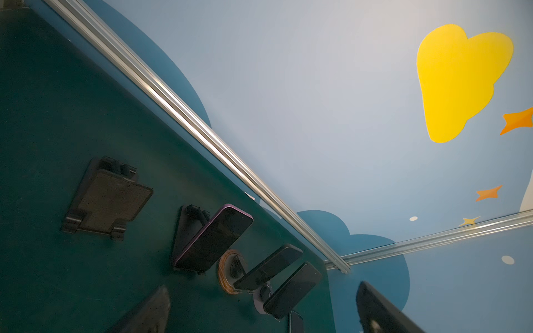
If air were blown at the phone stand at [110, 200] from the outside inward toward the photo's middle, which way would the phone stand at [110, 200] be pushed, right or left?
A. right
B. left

A. right

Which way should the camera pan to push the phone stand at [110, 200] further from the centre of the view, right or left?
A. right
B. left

A. right

